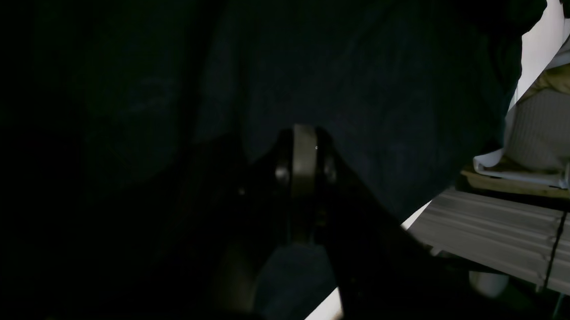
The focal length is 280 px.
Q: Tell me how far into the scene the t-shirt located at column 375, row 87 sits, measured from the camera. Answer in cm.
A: 22.6
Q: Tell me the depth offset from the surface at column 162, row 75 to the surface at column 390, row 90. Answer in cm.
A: 9.6
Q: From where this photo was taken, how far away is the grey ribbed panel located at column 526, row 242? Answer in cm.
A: 27.1
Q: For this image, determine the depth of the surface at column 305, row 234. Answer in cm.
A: 10.3
